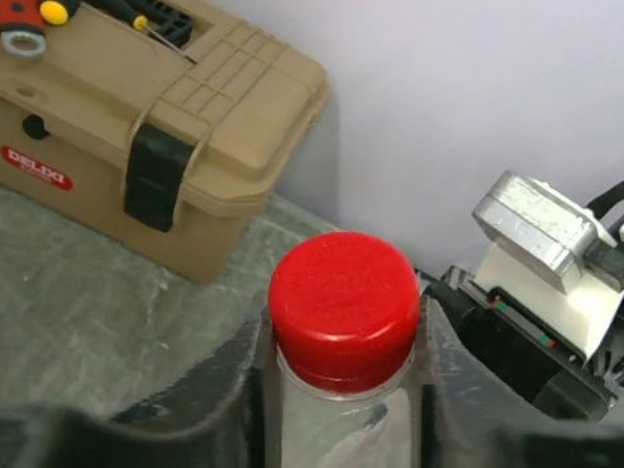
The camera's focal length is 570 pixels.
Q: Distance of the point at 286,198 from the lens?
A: 861 mm
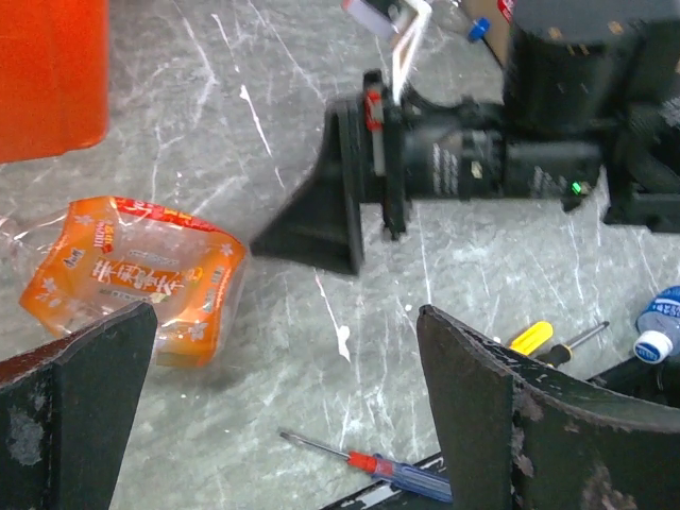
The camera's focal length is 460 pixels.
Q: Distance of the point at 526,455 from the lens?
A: 79 mm
